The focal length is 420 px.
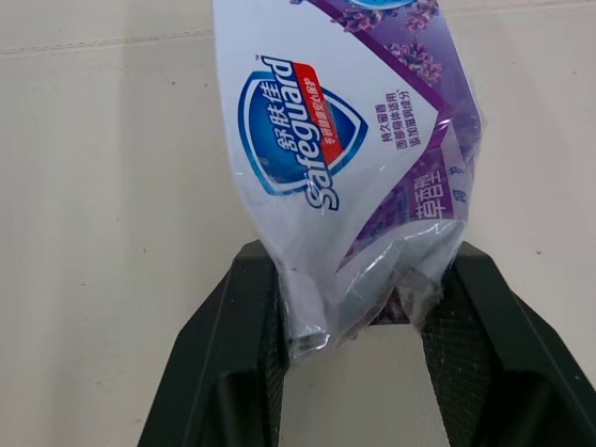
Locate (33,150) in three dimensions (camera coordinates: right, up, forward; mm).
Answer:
(-80, 22, 127)

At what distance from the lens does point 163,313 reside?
0.341 feet

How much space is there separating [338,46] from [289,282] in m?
0.056

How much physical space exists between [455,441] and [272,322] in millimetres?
39

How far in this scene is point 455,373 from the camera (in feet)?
0.234

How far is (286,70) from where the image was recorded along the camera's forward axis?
91mm

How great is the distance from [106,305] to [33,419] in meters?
0.028

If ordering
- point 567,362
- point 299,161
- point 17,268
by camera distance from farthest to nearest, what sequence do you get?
point 17,268 > point 299,161 > point 567,362

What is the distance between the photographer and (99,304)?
0.348 feet

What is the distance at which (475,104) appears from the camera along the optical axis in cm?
9.1

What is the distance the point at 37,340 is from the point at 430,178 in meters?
0.099

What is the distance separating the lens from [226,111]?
84 millimetres

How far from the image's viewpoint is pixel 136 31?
0.143m

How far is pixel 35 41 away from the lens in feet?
0.471

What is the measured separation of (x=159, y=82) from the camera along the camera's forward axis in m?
0.134

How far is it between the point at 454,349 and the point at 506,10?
0.144 metres

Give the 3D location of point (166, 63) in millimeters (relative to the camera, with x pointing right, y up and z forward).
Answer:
(-44, 53, 137)

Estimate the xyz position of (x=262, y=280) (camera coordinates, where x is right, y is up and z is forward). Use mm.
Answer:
(-6, -10, 72)

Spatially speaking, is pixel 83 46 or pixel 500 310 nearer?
pixel 500 310

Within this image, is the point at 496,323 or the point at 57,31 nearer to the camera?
the point at 496,323

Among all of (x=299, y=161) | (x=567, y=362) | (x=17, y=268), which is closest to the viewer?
(x=567, y=362)

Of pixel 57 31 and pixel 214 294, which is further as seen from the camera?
pixel 57 31

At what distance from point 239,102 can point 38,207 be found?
7.2 cm
